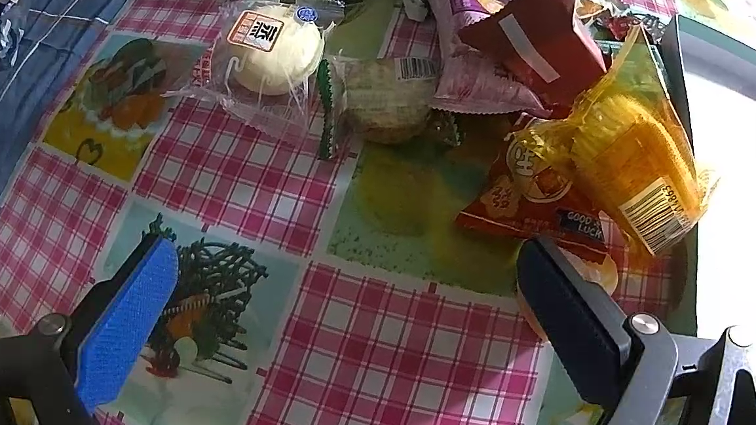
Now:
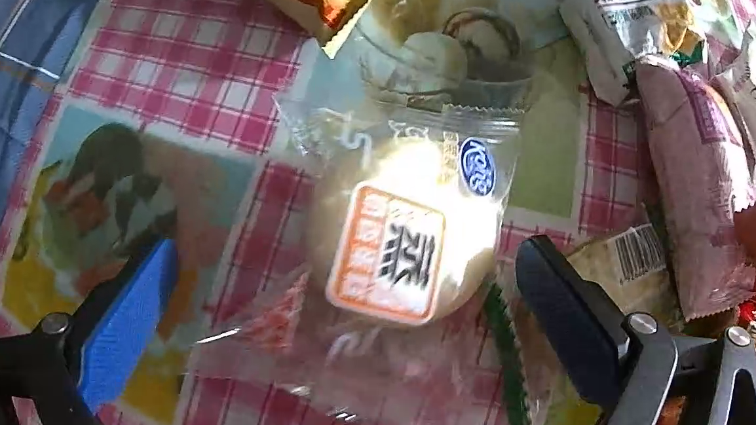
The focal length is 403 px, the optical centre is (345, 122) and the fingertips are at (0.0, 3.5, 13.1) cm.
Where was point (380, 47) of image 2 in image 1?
out of view
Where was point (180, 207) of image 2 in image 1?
[168, 68]
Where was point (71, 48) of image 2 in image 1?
[118, 8]
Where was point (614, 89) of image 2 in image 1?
[415, 9]
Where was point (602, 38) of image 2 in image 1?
out of view
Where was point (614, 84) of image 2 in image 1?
[414, 6]
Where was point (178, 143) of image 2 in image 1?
[173, 42]
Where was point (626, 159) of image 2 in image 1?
[421, 38]
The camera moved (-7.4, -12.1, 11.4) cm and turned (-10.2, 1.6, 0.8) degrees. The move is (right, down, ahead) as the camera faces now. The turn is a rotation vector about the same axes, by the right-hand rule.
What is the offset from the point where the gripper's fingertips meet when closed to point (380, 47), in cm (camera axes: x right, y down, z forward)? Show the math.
Same point in image 1: out of view, so can't triangulate
Depth ≈ 16.8 cm
Right of the camera = (x - centre x) * depth / focal length = (380 - 345) * 16.8 / 403 = 1.5 cm
Down from the camera = (y - centre y) * depth / focal length = (47 - 122) * 16.8 / 403 = -3.1 cm
From the fingertips = (right, down, depth) - fingertips = (1.5, -3.1, 16.8) - (0.0, 3.5, 13.1) = (1.5, -6.6, 3.7) cm
Is that point where the fingertips would close? no
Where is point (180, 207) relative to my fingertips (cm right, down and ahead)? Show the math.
Same point in image 1: (168, 68)
Lens distortion: too large to triangulate
Depth ≈ 14.9 cm
Right of the camera ≈ -6.6 cm
Down from the camera ≈ 3.4 cm
From the fingertips = (right, down, depth) - fingertips = (-6.6, 3.4, 14.9) - (0.0, 3.5, 13.1) = (-6.6, -0.1, 1.8) cm
Is that point where the fingertips would close? no
